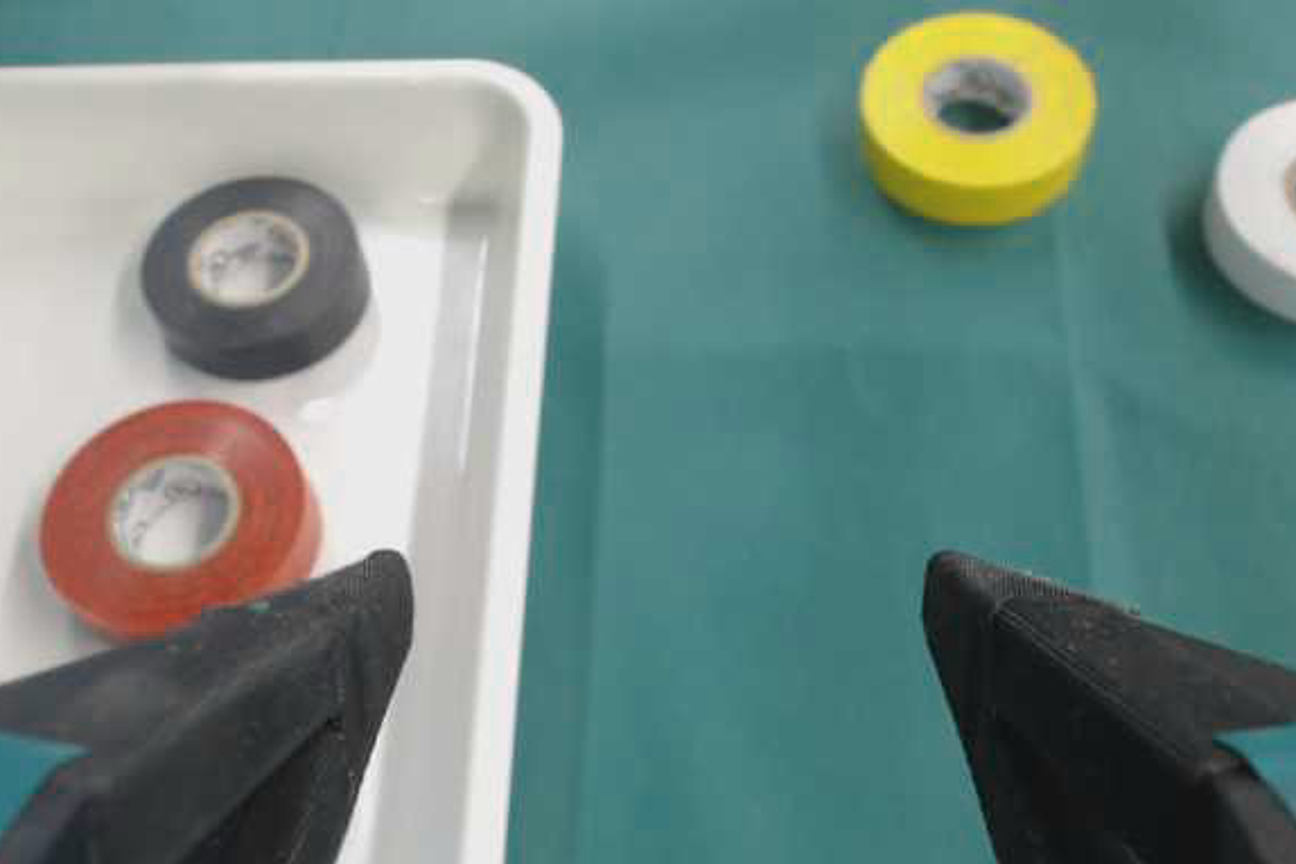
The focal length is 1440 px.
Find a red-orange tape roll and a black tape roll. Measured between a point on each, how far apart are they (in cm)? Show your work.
Red-orange tape roll: pixel (181, 513), depth ≈ 42.4 cm
Black tape roll: pixel (256, 280), depth ≈ 46.6 cm
Gap in the image plane ≈ 7.7 cm
Depth gap = 46.6 - 42.4 = 4.2 cm
Straight-line distance = sqrt(gap in the image plane^2 + depth gap^2) = sqrt(7.7^2 + 4.2^2) = 8.8 cm
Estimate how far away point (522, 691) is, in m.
0.399
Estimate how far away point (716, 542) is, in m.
0.417
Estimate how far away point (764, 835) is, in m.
0.377
